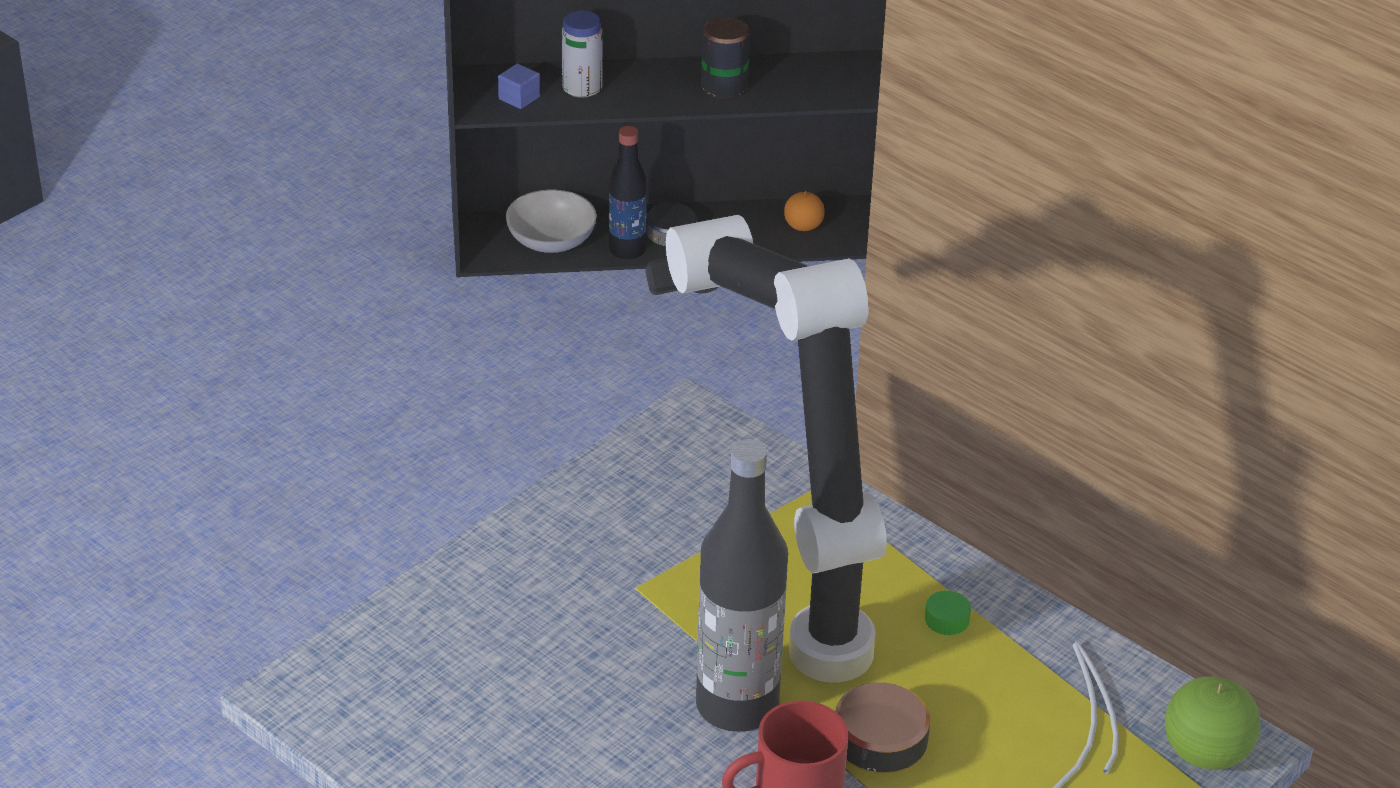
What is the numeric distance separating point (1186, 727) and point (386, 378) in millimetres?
2091

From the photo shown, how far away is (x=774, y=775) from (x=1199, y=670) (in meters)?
0.795

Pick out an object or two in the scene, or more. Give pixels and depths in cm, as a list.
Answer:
- cap (947, 612): 259.1 cm

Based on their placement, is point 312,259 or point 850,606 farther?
point 312,259

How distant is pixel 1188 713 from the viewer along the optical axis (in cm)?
243.5

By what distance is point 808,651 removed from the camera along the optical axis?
252.6 cm

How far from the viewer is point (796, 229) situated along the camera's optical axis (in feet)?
15.050

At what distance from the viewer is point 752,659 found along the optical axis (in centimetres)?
243.5

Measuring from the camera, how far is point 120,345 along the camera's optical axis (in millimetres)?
4335

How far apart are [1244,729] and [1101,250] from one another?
59.2 cm

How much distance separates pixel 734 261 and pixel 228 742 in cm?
152.8

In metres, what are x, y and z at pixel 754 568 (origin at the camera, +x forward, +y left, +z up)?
(2.371, -0.047, -0.149)

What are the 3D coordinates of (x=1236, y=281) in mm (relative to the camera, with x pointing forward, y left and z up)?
(2712, -525, 110)

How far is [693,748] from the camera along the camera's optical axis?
247.7 centimetres

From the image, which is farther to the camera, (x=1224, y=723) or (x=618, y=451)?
(x=618, y=451)

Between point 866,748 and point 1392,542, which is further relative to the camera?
point 1392,542

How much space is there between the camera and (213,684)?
3.775 metres

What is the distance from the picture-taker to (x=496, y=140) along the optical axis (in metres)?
4.533
